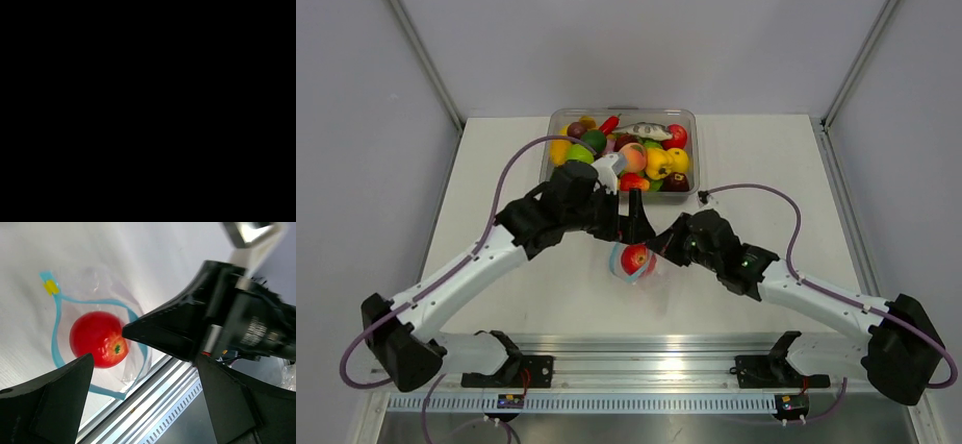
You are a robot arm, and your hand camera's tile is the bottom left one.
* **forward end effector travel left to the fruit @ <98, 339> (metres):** 0.054
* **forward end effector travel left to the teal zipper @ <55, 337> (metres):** 0.114
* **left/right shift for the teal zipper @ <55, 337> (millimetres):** 161 to the left
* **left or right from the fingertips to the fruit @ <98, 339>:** left
